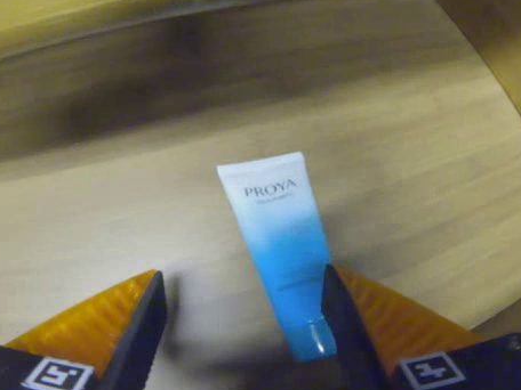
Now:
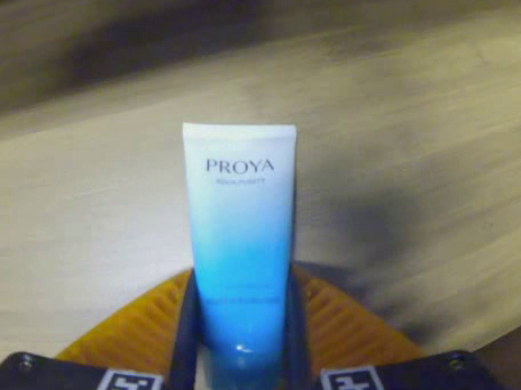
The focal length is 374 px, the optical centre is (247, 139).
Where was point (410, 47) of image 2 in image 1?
[376, 97]
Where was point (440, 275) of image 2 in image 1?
[407, 277]
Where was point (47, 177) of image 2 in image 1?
[83, 205]
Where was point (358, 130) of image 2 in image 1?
[336, 165]
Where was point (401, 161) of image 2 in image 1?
[371, 187]
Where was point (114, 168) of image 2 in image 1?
[143, 197]
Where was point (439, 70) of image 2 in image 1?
[400, 114]
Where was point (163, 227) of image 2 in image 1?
[185, 244]
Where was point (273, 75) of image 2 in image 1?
[268, 124]
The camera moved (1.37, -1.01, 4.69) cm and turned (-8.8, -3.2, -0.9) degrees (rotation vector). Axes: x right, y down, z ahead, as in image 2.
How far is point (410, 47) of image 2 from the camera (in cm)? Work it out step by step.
Same point in image 1: (376, 97)
Lens distortion: too large to triangulate
Estimated depth ≈ 18.9 cm
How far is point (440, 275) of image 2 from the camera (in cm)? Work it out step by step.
Same point in image 1: (407, 277)
Lens distortion: too large to triangulate
Estimated depth ≈ 14.6 cm
